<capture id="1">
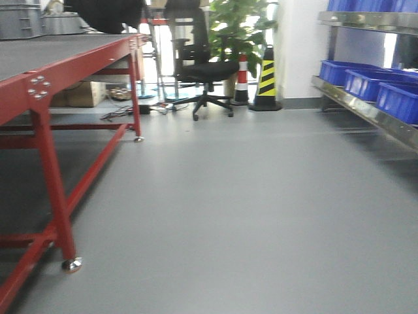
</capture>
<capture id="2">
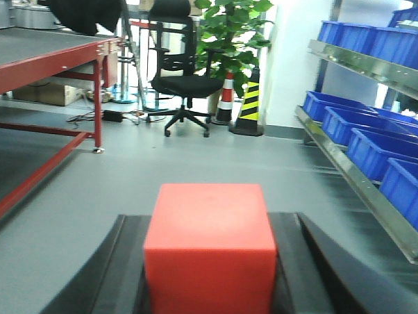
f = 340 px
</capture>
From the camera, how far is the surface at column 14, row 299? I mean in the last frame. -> 1.3 m
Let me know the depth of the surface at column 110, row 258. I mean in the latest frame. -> 0.1 m
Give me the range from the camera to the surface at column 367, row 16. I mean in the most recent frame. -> 2.7 m
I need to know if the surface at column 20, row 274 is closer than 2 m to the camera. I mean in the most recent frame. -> Yes
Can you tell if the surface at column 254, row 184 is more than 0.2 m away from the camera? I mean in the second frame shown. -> No
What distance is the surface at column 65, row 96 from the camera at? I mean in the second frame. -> 3.4 m
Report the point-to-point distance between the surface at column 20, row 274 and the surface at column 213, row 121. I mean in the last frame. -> 2.3 m
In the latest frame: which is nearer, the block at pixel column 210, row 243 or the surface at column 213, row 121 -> The block at pixel column 210, row 243
